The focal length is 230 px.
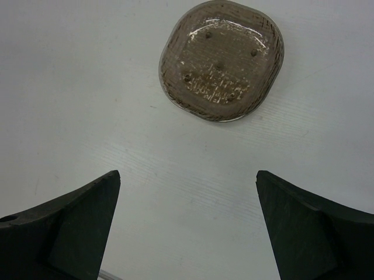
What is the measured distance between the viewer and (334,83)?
0.28 m

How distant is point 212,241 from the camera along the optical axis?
0.32 metres

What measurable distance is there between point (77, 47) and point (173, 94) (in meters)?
0.20

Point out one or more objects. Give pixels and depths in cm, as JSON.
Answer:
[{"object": "smoky grey-brown plate", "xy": [221, 59], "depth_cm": 29.0}]

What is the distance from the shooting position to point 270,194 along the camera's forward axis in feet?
0.41

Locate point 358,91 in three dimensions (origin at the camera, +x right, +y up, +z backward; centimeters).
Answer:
(20.1, 6.0, -27.1)

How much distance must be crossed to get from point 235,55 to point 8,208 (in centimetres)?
46.0

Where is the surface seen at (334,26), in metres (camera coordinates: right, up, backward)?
(0.176, 0.140, -0.276)

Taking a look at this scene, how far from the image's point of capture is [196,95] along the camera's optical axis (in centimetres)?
29.1

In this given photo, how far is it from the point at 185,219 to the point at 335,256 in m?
0.27

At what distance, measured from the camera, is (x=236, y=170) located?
30.8 cm

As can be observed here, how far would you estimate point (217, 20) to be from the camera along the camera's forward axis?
28.5cm

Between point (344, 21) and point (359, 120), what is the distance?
0.12 m

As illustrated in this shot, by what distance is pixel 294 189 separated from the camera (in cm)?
10.5

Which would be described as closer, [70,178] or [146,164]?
[146,164]

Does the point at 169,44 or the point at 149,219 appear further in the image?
the point at 149,219

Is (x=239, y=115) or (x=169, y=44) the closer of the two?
(x=239, y=115)

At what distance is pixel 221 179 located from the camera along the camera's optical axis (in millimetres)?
313
